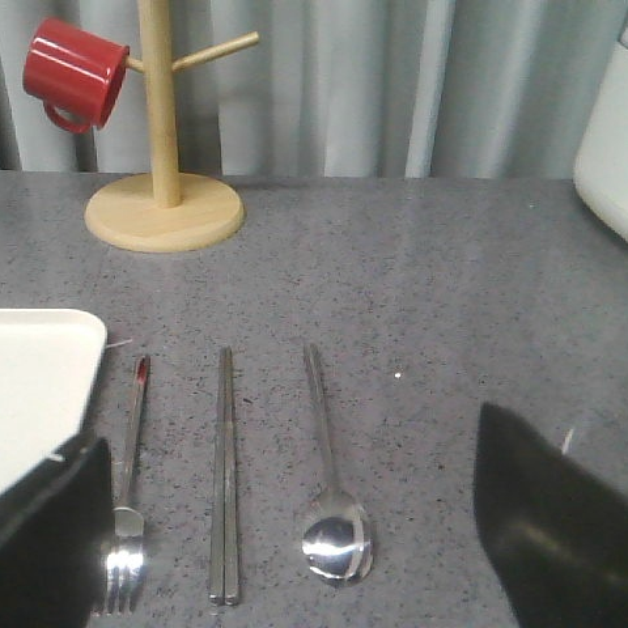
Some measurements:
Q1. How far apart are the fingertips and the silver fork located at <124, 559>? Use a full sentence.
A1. The distance separating the silver fork located at <124, 559> from the fingertips is 23.9 centimeters.

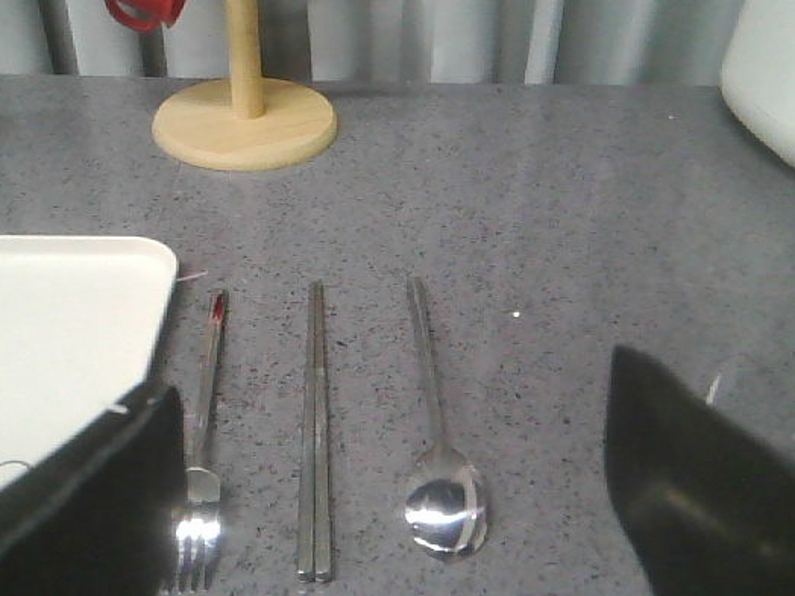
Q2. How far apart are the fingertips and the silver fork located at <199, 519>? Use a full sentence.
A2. The distance separating the silver fork located at <199, 519> from the fingertips is 24.0 centimeters.

